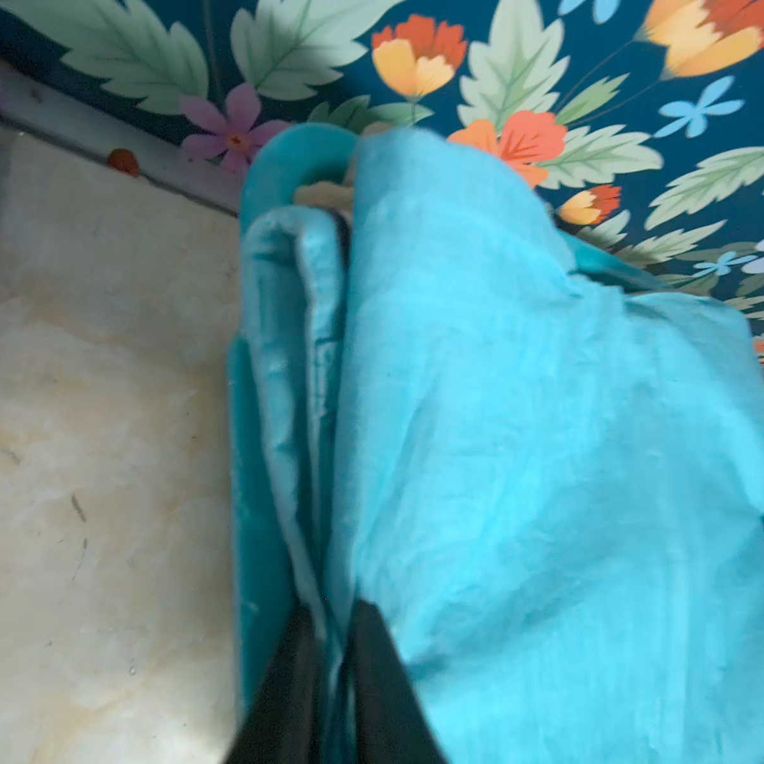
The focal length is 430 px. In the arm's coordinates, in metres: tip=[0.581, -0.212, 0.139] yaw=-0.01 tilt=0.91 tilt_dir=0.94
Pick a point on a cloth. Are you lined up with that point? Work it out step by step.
Cloth: at (527, 452)
Spot straight below the gripper: (187, 558)
Error right in the picture ≈ 0.072 m
Error up in the picture ≈ 0.038 m
Picture right, in the arm's axes = (cos(yaw), sin(yaw)) = (cos(-0.01), sin(-0.01)) = (1.000, -0.010)
Picture up, in the arm's axes = (-sin(yaw), cos(yaw)) = (0.010, 1.000)
Move = error right * picture right + error up * picture up = 0.072 * (1.000, -0.010) + 0.038 * (0.010, 1.000) = (0.072, 0.037) m
New position = tip + move = (0.581, -0.212) + (0.072, 0.037) = (0.653, -0.175) m
Distance to move = sqrt(0.072^2 + 0.037^2) = 0.081 m
Lined up (within 0.02 m)? 0.081 >= 0.02, so no
